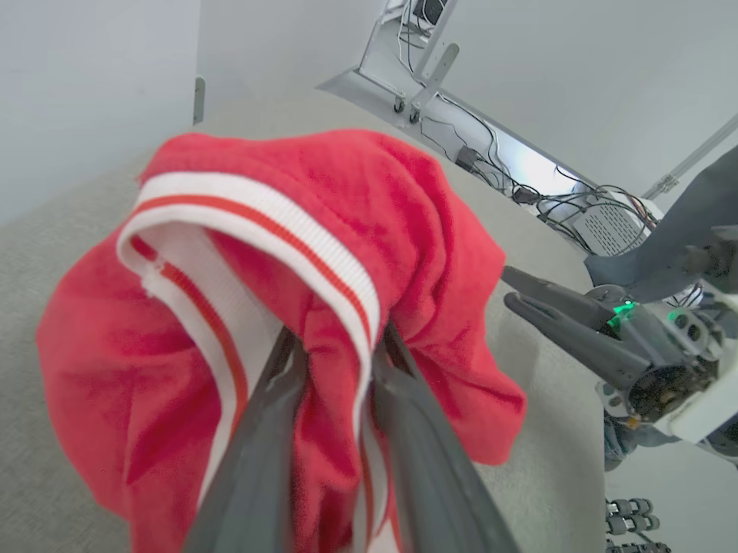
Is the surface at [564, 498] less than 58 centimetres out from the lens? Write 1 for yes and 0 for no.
1
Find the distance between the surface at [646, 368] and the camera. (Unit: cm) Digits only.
24.7
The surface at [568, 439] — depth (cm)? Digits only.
32.4
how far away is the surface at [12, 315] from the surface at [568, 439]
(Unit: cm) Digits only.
40.5
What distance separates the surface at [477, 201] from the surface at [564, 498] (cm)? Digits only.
32.7
